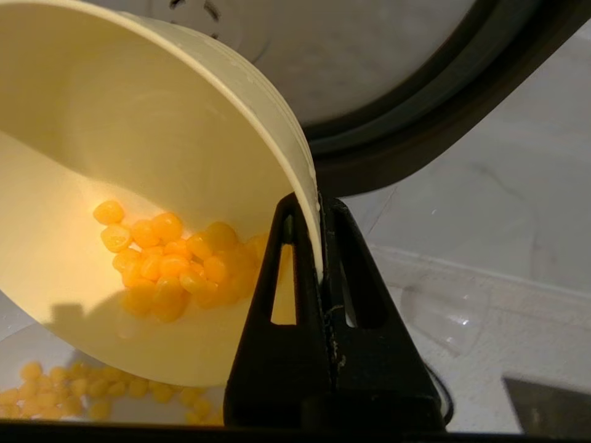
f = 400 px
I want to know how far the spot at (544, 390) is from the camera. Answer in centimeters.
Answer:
42.7cm
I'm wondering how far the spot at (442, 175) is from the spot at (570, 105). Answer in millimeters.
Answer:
115mm
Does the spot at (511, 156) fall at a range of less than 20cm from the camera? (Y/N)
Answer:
N
